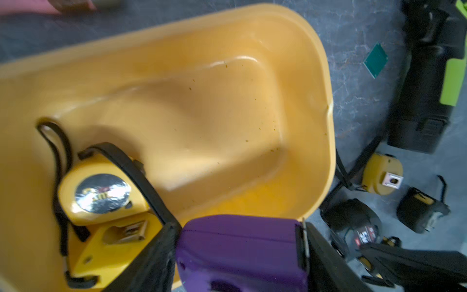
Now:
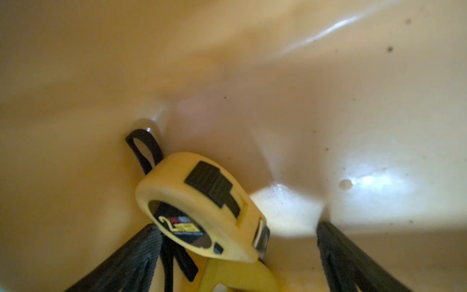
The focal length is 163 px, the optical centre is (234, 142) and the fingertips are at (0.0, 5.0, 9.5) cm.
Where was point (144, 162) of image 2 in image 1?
[51, 145]
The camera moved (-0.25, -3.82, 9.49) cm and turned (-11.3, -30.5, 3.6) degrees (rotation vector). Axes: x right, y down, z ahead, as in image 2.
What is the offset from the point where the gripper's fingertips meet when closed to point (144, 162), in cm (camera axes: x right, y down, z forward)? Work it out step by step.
In image 1: (51, 145)
Lens distortion: small
With the camera's turn undone = (51, 145) rotated by (11.3, 30.5, -3.6) degrees = (180, 122)
Parallax in y = 122 - 162 = -40 px
Pixels from centre = 122 - 142 = -20 px
Depth = (focal length * move down - pixels from centre * move ahead) / parallax = (163 * (-3.82) - (-20) * 9.49) / (-40) = (-622.66 - (-189.8)) / (-40) = -432.86 / (-40) = 10.8 cm
Right of the camera = (x - centre x) * depth / focal length = (144 - 234) * 10.8 / 163 = -6.0 cm
Down from the camera = (y - centre y) * depth / focal length = (162 - 142) * 10.8 / 163 = 1.3 cm
From the fingertips = (right, down, depth) - fingertips = (-6.0, 1.3, 10.8) - (0.0, 5.0, 9.5) = (-6.0, -3.7, 1.3) cm
Would closing now pinch that exact spot? no
